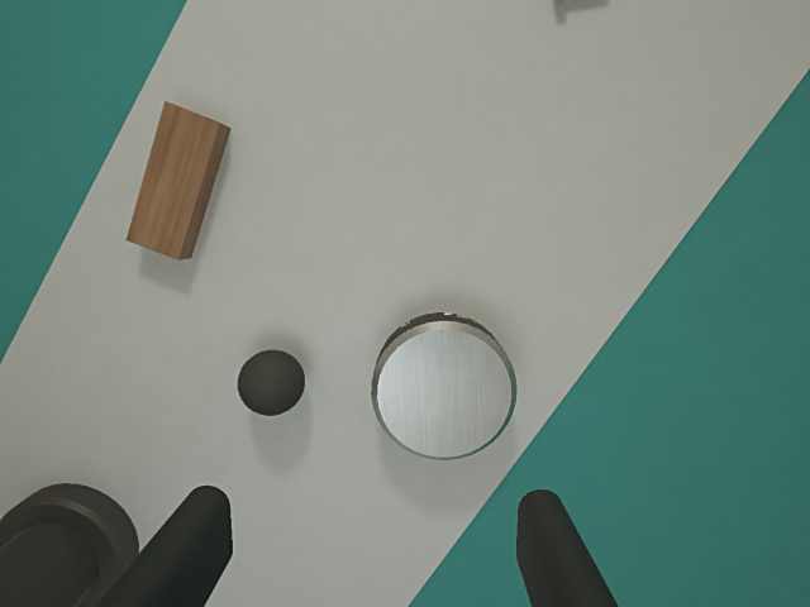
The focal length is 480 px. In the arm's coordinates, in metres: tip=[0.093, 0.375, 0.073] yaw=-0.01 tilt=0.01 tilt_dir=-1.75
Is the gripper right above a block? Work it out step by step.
Block: pixel (177, 182)
Spot straight below the gripper: (395, 363)
Error right in the picture ≈ -0.127 m
Error up in the picture ≈ 0.101 m
Picture right, in the arm's axes = (cos(yaw), sin(yaw)) = (cos(-0.01), sin(-0.01)) = (1.000, -0.010)
Picture up, in the arm's axes = (-sin(yaw), cos(yaw)) = (0.010, 1.000)
Move = error right * picture right + error up * picture up = -0.127 * (1.000, -0.010) + 0.101 * (0.010, 1.000) = (-0.126, 0.102) m
Target = tip + move = (0.093, 0.375) + (-0.126, 0.102) = (-0.033, 0.477) m
Length of the move = sqrt((-0.126)^2 + 0.102^2) = 0.162 m
Lined up (within 0.02 m)? 0.162 >= 0.02, so no
